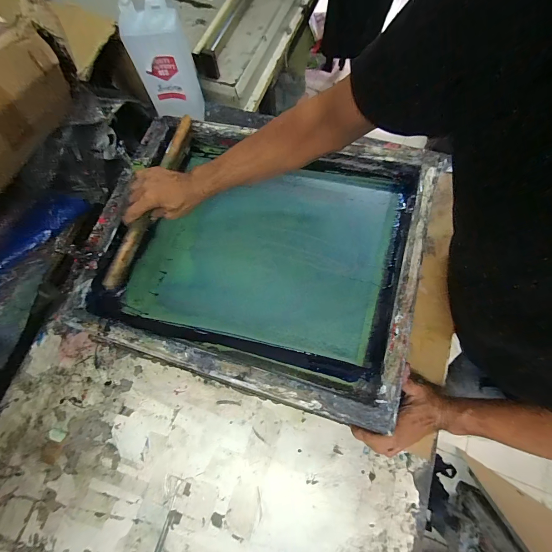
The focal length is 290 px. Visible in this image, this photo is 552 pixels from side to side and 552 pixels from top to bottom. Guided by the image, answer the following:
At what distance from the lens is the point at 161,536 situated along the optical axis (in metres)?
0.44

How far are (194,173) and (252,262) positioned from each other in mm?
175

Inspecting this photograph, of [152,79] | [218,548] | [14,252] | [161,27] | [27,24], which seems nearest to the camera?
[27,24]

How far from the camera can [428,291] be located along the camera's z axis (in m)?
0.53

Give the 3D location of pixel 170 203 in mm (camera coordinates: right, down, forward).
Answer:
(-171, -118, 480)

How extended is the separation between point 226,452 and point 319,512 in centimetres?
16.7

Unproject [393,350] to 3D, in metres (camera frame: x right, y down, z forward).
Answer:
(0.167, 0.106, 0.410)

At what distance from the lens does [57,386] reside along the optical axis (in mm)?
502

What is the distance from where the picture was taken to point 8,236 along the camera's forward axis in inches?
26.35

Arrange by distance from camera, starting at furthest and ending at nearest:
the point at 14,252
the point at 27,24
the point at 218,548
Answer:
1. the point at 14,252
2. the point at 218,548
3. the point at 27,24

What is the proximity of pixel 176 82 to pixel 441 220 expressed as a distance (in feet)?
1.90

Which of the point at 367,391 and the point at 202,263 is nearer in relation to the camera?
the point at 367,391

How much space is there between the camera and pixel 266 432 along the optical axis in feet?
1.56

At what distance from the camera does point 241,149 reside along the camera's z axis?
0.45 meters

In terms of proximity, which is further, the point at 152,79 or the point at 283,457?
the point at 152,79

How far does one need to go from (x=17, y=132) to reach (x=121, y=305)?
0.29 metres

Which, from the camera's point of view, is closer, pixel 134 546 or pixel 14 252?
pixel 134 546

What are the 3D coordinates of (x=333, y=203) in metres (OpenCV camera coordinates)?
(0.108, -0.134, 0.543)

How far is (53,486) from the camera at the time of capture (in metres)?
0.46

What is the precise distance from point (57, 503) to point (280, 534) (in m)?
0.35

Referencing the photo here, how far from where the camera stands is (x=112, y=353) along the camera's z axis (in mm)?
519

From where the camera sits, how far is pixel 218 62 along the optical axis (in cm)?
69.7

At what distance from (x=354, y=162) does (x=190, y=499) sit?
628mm
